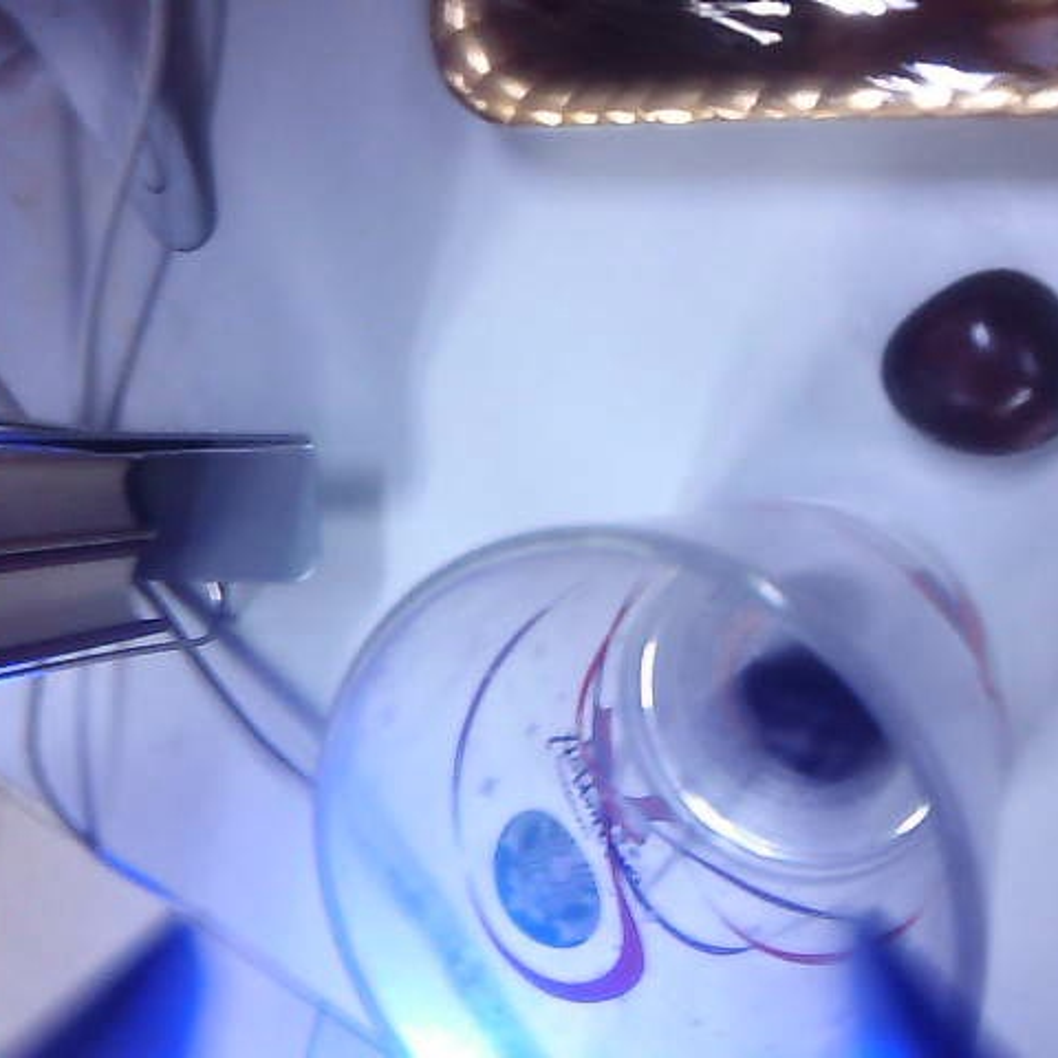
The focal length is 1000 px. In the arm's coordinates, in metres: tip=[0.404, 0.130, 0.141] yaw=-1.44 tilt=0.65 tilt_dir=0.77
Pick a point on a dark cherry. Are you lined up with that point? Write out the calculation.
Dark cherry: pixel (810, 715)
Spot straight below the gripper: (802, 707)
Error right in the image ≈ 0.002 m
Error up in the image ≈ -0.001 m
Image right, in the arm's axes = (cos(yaw), sin(yaw)) = (cos(-1.44), sin(-1.44)) = (0.130, -0.991)
Image up, in the arm's axes = (-sin(yaw), cos(yaw)) = (0.991, 0.130)
Move = error right * image right + error up * image up = 0.002 * (0.130, -0.991) + (-0.001) * (0.991, 0.130) = (-0.001, -0.002) m
Target = tip + move = (0.404, 0.130) + (-0.001, -0.002) = (0.403, 0.128) m
Length of the move = sqrt((-0.001)^2 + (-0.002)^2) = 0.002 m
Lined up (within 0.02 m)? 0.002 < 0.02, so yes
